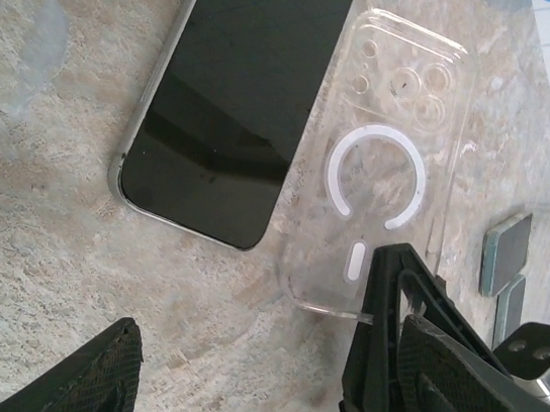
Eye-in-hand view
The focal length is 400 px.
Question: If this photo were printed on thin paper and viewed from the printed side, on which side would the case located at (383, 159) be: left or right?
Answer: right

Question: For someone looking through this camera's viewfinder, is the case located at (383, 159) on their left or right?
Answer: right

